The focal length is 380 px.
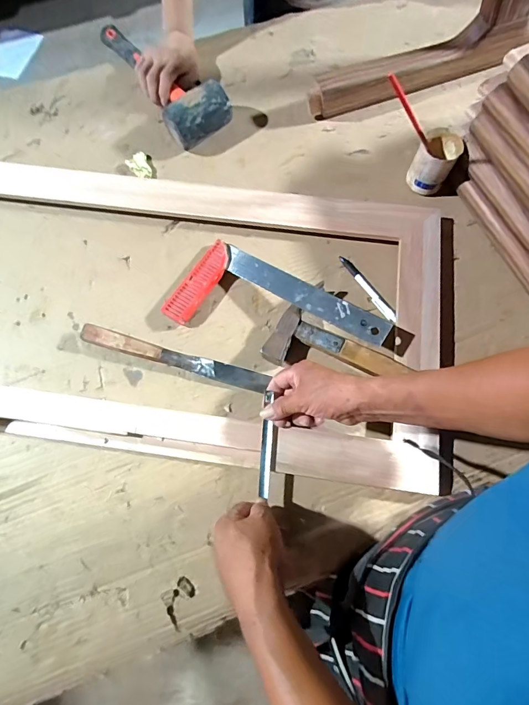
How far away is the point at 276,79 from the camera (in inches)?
28.51

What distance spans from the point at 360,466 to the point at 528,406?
0.202 meters

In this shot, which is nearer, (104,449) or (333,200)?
(104,449)

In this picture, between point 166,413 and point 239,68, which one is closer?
point 166,413

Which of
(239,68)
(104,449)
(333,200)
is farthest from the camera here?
(239,68)

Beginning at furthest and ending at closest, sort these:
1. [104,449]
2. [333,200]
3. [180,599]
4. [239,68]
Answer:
[239,68] > [333,200] > [104,449] > [180,599]

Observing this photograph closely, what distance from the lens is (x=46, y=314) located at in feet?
1.922

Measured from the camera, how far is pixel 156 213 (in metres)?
0.616

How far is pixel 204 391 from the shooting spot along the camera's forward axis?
54.8cm

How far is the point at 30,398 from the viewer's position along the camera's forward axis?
523 mm

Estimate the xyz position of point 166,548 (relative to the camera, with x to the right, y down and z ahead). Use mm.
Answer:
(-125, 250, 490)

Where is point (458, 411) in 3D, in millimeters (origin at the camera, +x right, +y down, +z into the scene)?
(203, 62, 401)

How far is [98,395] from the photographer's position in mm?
551

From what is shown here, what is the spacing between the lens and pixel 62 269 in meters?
0.604

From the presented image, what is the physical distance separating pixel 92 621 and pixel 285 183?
0.680 metres

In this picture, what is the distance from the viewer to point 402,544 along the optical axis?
38.8cm

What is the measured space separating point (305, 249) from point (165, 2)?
1.631 ft

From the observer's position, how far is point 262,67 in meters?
0.720

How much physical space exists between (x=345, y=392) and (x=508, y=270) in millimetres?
367

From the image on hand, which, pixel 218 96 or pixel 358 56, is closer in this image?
pixel 218 96

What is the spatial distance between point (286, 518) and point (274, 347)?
22.4 centimetres

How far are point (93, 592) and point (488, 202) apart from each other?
76.9 centimetres

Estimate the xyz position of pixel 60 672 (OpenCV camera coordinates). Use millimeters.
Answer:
(-239, 374, 447)
